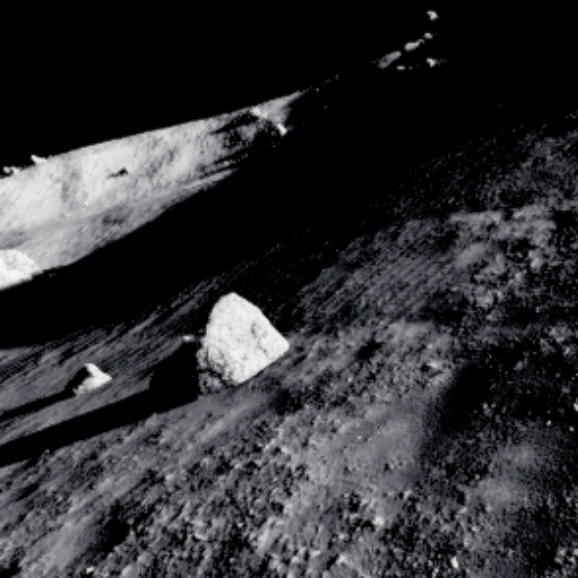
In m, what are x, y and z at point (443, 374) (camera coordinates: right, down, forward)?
(1.44, 0.79, 5.57)

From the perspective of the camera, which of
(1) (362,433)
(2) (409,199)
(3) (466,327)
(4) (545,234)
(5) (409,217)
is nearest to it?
(1) (362,433)

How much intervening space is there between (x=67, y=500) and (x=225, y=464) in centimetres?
199

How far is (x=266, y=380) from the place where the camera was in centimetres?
803

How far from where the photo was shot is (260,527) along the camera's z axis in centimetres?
437

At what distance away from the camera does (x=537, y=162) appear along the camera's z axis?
1227 cm

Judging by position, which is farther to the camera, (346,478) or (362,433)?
(362,433)

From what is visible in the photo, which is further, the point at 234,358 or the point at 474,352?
the point at 234,358

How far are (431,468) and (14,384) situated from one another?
16.5 m

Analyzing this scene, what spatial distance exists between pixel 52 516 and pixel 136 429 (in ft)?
6.37

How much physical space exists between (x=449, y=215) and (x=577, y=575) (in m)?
10.1

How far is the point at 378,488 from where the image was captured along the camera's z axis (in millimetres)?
4164

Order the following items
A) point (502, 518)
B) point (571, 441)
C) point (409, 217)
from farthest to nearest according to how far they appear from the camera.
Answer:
point (409, 217)
point (571, 441)
point (502, 518)

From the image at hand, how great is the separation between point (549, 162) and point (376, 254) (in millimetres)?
3926

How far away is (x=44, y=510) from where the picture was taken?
682 cm

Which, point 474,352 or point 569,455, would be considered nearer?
point 569,455

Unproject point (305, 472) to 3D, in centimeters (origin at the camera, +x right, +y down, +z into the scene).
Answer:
(16, 144, 488)

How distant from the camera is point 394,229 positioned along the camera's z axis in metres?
13.4

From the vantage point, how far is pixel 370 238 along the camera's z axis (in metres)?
13.7

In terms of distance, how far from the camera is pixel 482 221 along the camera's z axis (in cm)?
1055

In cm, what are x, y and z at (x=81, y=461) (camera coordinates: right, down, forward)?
(-236, 208, 804)

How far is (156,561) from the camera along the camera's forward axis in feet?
15.0

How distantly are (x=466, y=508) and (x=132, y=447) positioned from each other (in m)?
5.10
